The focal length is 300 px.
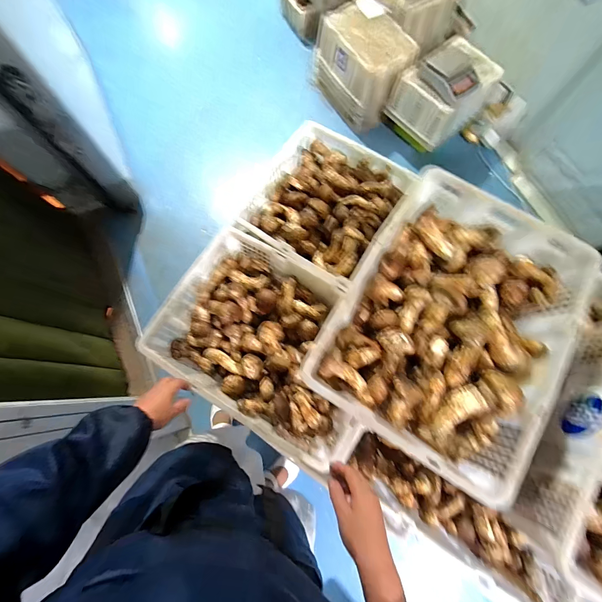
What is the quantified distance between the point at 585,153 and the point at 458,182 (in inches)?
48.49

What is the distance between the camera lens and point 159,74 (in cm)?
178.3

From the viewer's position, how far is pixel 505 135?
4.887 feet

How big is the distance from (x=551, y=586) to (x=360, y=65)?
5.962 ft

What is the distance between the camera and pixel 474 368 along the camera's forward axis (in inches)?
19.10

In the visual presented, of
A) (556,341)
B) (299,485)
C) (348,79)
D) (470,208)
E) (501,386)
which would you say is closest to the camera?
(501,386)

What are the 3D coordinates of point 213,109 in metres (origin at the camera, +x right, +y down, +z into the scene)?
(-0.516, -1.128, 1.737)

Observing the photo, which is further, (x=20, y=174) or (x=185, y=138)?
(x=185, y=138)

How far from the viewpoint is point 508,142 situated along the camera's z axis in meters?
1.511

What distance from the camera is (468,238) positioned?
1.885ft

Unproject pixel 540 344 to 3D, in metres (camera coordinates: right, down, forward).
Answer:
(0.409, 0.074, 0.503)

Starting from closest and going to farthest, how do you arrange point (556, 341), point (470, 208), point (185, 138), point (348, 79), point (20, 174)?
1. point (556, 341)
2. point (470, 208)
3. point (20, 174)
4. point (348, 79)
5. point (185, 138)

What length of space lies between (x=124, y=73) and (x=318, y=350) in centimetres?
213.1

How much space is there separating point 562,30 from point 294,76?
4.167ft

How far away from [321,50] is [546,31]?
3.232 ft

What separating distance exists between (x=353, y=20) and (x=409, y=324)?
164.1cm

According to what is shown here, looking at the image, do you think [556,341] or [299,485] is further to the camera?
[299,485]

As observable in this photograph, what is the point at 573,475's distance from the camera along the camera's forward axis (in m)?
0.466

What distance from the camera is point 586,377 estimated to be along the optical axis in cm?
56.5

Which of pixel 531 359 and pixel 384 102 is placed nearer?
pixel 531 359

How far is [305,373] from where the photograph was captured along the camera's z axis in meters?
0.463

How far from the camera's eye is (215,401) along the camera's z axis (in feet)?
1.937

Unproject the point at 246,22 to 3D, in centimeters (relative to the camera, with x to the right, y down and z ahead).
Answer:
(-34.4, -174.5, 185.2)
